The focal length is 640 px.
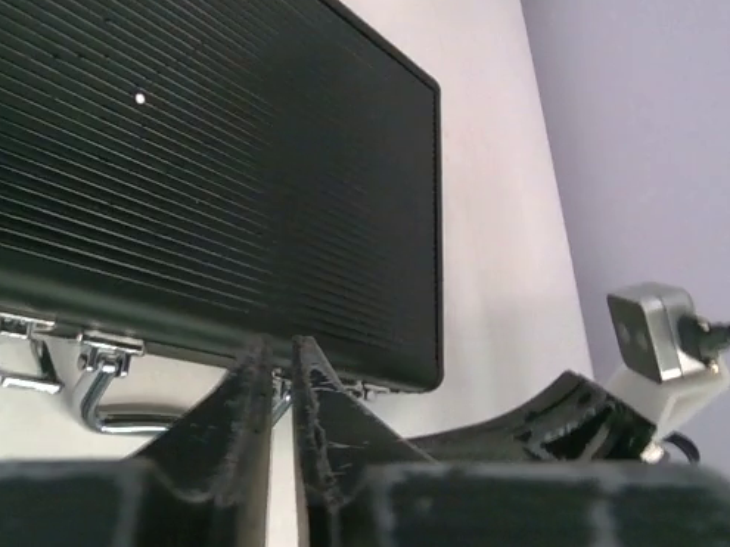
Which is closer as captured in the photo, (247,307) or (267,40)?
(247,307)

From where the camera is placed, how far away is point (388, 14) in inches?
20.36

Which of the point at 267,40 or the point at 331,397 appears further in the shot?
the point at 267,40

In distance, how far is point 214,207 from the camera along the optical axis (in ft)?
0.832

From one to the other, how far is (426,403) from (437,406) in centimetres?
1.5

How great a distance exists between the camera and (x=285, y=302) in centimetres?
28.0

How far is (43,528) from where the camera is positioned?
0.030 meters

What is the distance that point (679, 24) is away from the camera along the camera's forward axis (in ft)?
2.373

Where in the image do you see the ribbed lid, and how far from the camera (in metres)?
(162,137), 0.237 metres

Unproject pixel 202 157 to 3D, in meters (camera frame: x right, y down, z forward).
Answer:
(-0.067, -0.048, 0.252)

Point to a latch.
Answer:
(6,353)

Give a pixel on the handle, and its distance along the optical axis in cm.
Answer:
(103,416), 26.3 cm

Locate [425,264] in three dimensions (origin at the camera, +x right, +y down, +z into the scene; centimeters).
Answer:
(3.4, -0.5, 37.9)

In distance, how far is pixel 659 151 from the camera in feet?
2.437

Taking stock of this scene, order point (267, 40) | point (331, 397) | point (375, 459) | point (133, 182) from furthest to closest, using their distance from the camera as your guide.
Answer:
point (267, 40) → point (133, 182) → point (331, 397) → point (375, 459)

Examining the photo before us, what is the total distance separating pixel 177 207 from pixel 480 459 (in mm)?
186

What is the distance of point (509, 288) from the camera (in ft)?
2.040

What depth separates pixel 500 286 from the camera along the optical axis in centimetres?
60.7

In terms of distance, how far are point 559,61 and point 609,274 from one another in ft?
0.864

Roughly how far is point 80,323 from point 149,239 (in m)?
0.039
